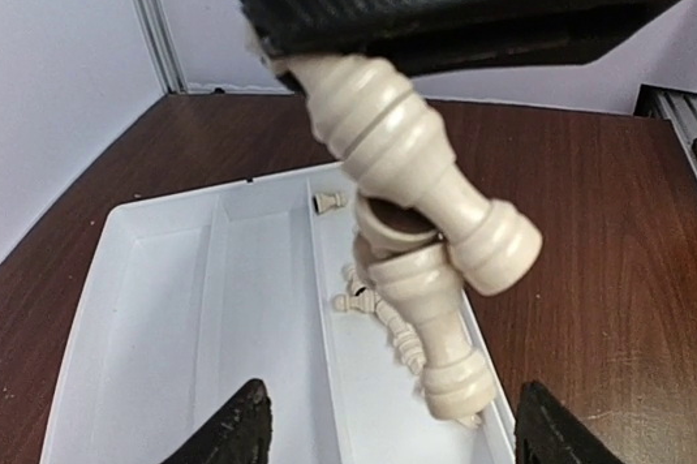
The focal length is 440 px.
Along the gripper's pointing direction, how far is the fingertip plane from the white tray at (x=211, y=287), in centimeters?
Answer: 17.8 centimeters.
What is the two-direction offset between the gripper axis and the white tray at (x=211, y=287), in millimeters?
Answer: Left 136 millimeters, then down 113 millimeters.
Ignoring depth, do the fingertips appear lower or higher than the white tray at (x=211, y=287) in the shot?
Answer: Lower.
